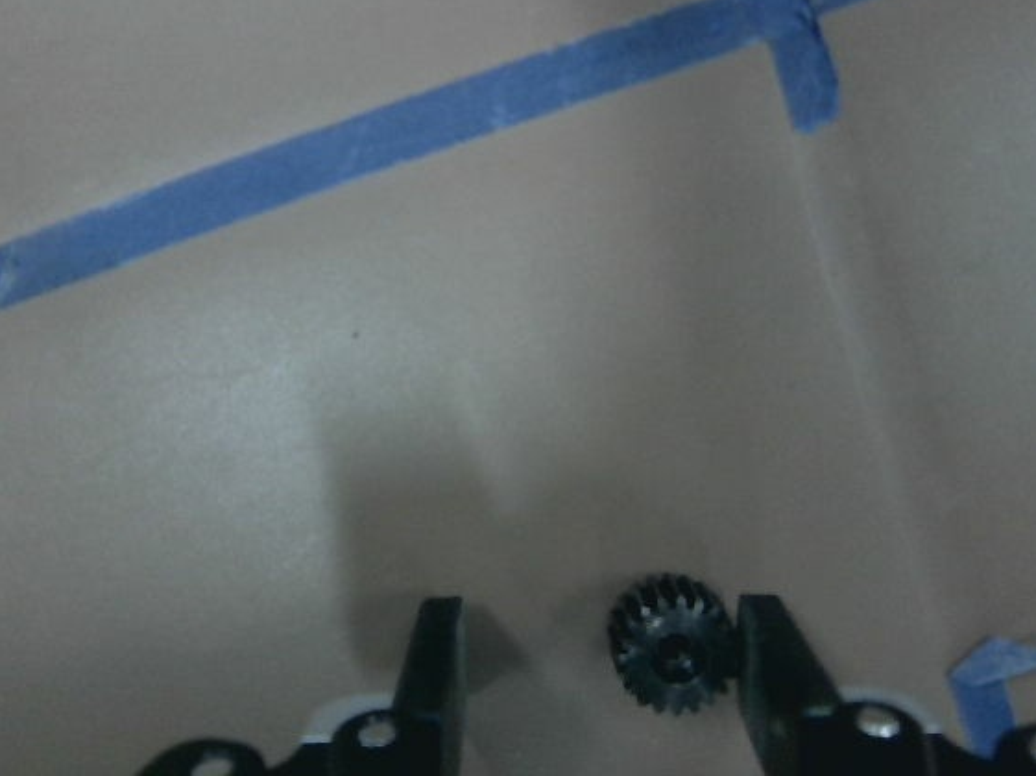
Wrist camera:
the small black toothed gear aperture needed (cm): 2.1
